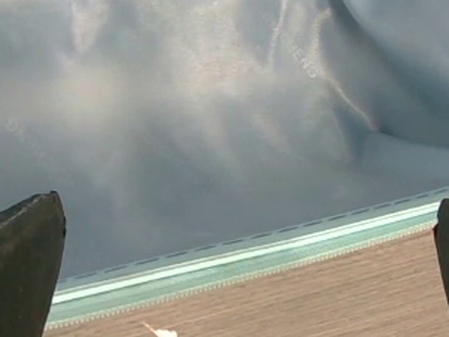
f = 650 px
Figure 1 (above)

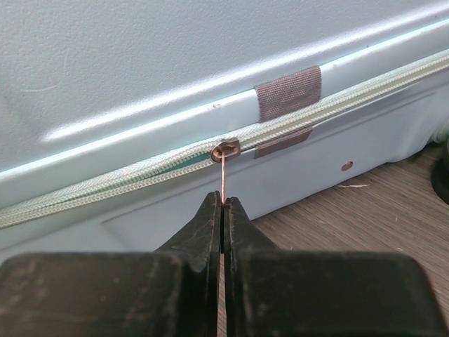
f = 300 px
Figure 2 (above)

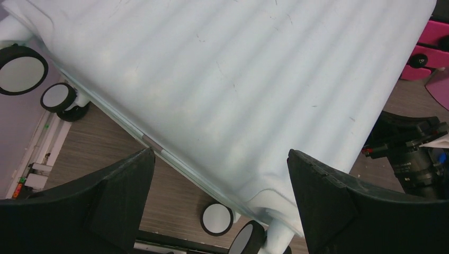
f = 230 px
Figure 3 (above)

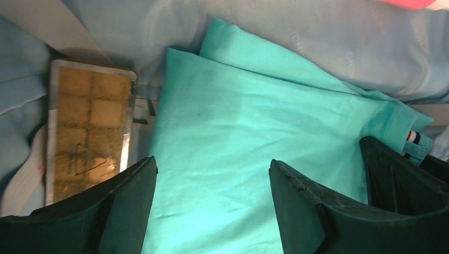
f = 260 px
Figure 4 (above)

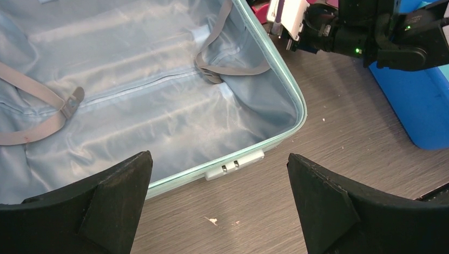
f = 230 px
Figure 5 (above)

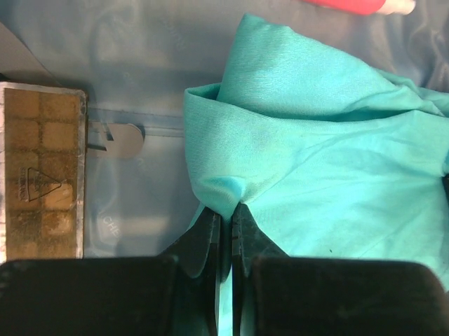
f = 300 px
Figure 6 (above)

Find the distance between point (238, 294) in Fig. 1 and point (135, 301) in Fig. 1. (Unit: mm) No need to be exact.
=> 141 millimetres
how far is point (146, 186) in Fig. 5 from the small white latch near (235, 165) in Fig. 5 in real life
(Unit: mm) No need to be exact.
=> 181 millimetres
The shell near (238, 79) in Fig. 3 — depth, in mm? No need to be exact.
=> 227 millimetres
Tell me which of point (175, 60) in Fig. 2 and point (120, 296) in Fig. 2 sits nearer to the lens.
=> point (120, 296) in Fig. 2
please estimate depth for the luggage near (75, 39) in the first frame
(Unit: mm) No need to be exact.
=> 322 millimetres
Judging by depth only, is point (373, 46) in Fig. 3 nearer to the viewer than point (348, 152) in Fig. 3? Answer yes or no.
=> no
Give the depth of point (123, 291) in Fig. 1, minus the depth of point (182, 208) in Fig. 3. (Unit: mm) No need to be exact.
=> -189 millimetres
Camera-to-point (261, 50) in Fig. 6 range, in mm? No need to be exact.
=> 131 millimetres
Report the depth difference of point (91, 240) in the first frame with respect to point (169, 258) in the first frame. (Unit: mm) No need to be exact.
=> 97 millimetres
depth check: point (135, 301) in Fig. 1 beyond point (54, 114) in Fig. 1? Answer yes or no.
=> no
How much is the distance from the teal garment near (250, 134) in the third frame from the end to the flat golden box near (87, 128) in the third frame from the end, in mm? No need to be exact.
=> 115 millimetres
